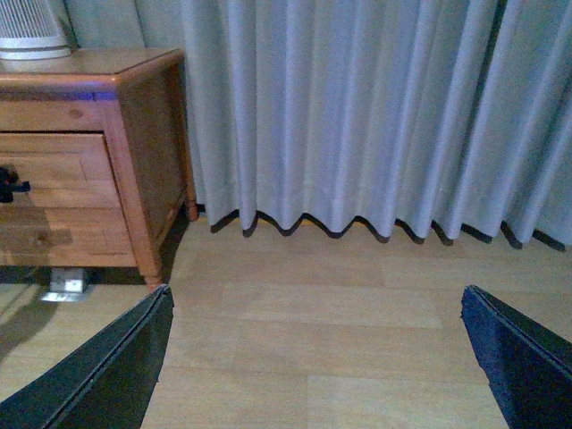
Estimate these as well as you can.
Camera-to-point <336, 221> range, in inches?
40.4 inches
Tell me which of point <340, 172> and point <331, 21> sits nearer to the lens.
Point <331, 21>
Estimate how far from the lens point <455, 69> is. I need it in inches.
30.7 inches
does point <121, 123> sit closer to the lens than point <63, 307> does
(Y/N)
Y
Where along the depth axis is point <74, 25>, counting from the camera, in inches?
32.6 inches
